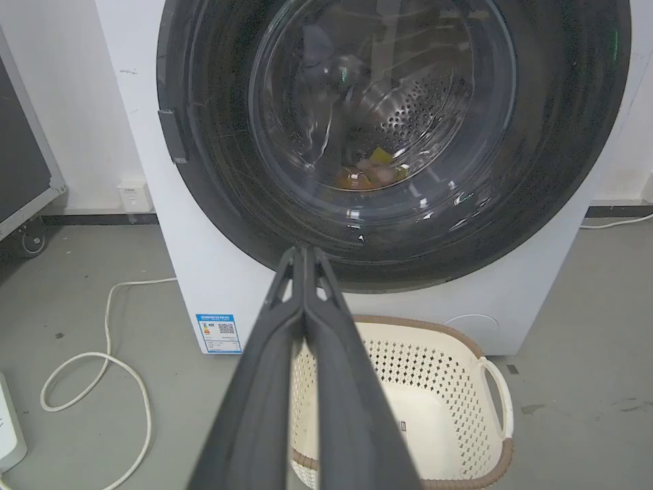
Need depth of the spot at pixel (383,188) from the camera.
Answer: 48.7 cm
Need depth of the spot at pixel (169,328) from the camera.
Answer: 75.2 cm
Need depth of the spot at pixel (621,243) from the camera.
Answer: 98.3 cm
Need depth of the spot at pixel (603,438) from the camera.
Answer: 55.5 cm
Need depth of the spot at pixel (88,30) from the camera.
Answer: 79.5 cm
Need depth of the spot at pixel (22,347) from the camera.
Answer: 71.0 cm
